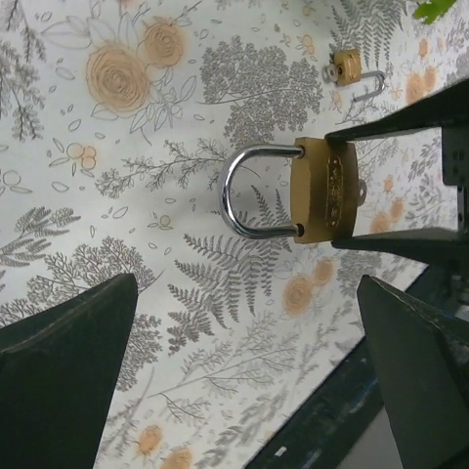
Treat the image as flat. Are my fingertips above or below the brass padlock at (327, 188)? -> below
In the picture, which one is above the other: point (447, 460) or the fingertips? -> the fingertips
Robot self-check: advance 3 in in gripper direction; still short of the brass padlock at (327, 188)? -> yes
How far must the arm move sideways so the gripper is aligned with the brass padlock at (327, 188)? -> right 0.049 m
